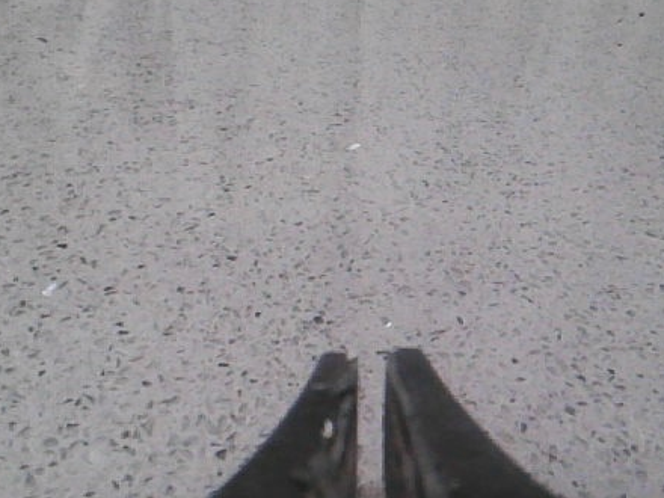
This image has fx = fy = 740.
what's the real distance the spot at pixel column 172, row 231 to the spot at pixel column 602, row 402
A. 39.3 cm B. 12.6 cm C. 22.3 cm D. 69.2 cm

B

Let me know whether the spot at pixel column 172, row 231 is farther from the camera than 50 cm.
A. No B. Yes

A

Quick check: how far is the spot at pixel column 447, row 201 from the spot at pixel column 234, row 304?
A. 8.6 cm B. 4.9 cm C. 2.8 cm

A

